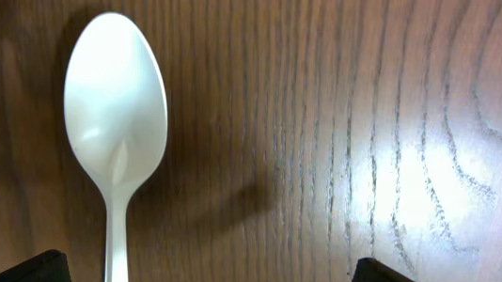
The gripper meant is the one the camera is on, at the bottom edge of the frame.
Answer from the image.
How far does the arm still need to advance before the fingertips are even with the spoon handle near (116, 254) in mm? 34 mm
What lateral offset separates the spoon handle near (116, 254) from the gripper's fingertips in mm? left 41 mm
